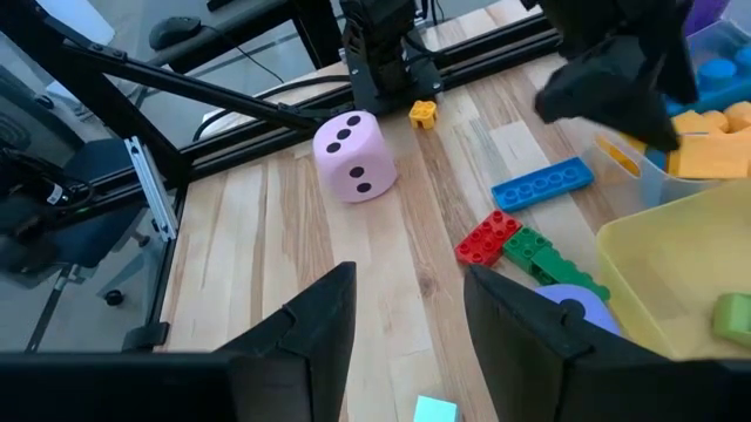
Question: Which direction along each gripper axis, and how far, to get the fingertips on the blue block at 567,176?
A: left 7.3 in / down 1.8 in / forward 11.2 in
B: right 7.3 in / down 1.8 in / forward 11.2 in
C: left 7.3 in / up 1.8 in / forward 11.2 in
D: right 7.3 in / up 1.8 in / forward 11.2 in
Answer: B

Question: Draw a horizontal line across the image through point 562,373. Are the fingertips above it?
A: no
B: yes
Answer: B

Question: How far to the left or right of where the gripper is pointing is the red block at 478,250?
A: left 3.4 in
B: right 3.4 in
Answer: B

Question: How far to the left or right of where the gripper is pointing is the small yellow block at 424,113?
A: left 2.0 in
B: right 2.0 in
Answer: B

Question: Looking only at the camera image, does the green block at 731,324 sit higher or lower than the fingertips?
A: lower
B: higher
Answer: A

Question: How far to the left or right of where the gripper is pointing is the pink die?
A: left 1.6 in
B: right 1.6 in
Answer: A

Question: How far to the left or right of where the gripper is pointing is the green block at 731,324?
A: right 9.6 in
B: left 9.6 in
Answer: A

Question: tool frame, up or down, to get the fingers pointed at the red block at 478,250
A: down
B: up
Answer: A

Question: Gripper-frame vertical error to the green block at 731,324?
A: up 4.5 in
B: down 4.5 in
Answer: B

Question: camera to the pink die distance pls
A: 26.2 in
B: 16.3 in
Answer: B

